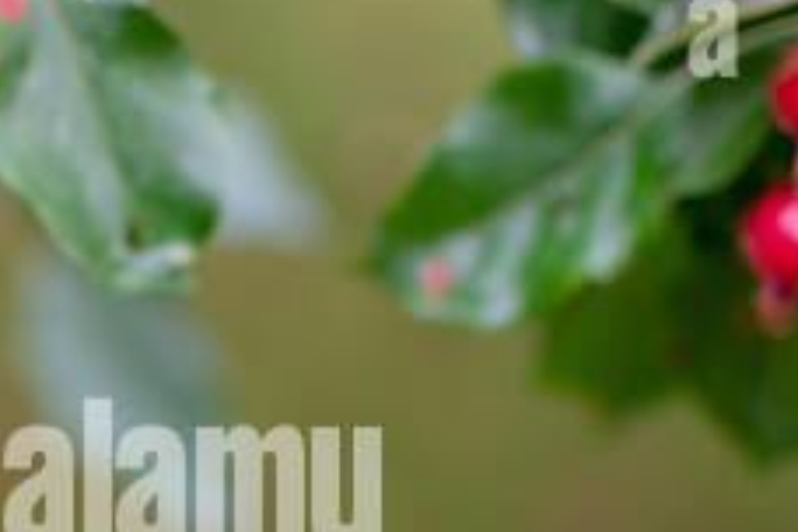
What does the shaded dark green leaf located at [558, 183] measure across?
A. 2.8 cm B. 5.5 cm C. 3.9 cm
A. 2.8 cm
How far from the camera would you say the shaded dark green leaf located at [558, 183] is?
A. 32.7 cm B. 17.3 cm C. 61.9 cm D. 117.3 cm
A. 32.7 cm
